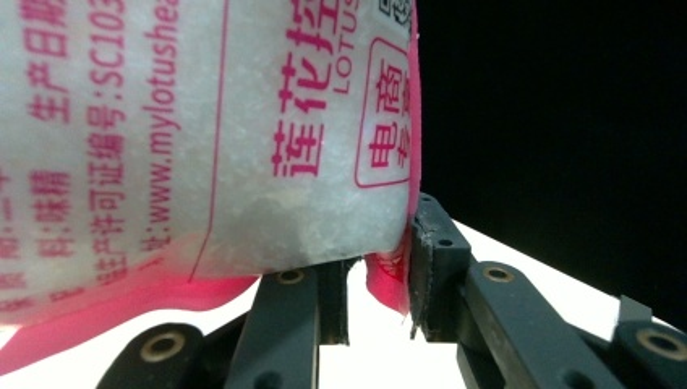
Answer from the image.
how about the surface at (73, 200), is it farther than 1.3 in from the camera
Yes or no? yes
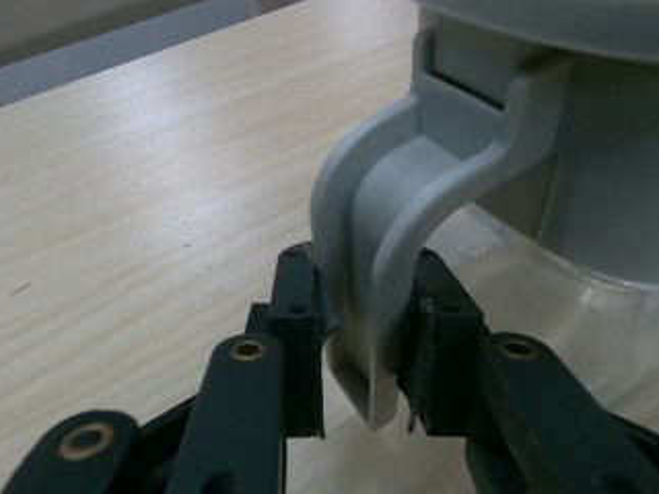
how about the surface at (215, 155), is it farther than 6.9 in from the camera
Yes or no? yes
